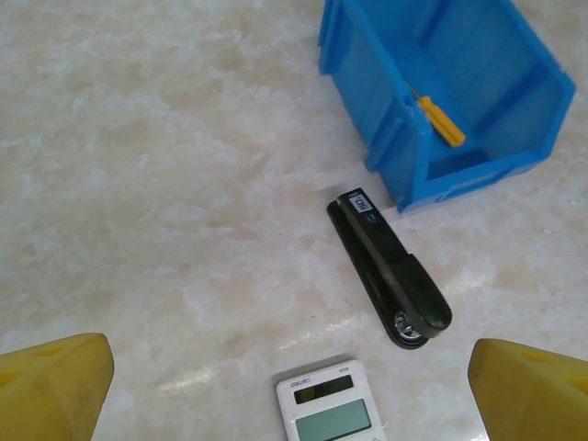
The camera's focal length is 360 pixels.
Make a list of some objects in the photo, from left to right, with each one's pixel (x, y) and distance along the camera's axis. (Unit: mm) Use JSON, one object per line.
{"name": "white calculator", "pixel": [334, 402], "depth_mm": 303}
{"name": "black stapler", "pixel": [412, 310], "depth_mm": 287}
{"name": "yellow screwdriver", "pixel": [442, 123], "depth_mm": 398}
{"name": "blue plastic bin", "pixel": [480, 62], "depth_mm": 377}

